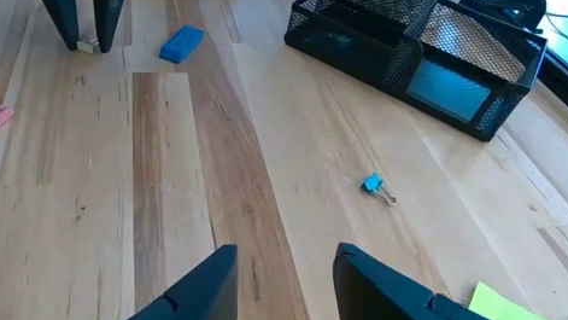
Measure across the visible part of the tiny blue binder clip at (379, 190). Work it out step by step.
Real size ≈ 2.6 cm
Edges: (366, 177), (393, 205)
Apparent size = sqrt((393 - 366)^2 + (205 - 177)^2) = 39 px
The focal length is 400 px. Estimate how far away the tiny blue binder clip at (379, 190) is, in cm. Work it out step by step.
Depth = focal length * real size / apparent size = 400 * 2.6 / 39 = 26.7 cm
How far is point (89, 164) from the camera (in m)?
0.249
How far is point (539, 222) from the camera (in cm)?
27.3
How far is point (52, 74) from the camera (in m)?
0.300
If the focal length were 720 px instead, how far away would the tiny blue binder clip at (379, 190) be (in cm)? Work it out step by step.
Depth = focal length * real size / apparent size = 720 * 2.6 / 39 = 48.0 cm
